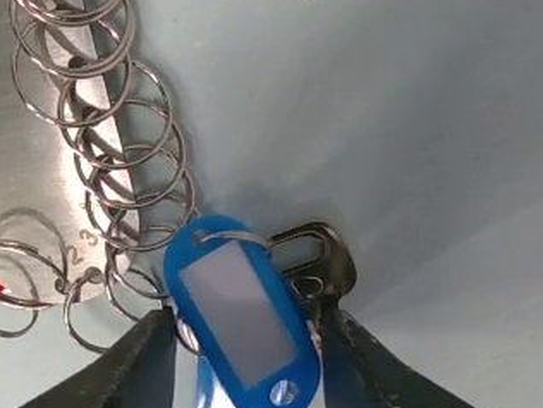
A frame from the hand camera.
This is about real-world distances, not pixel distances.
Prompt: Report the point-to-point distance between point column 103, row 19 and point column 210, row 296.
Response: 6.0 cm.

Prompt: So is point column 210, row 296 further from the camera than 30 cm, would you say? Return a boolean.
Response: False

Prompt: Estimate depth: point column 103, row 19.
Response: 13.6 cm.

Prompt: Checking: how far is point column 329, row 281 from point column 502, row 0?
Response: 6.6 cm.

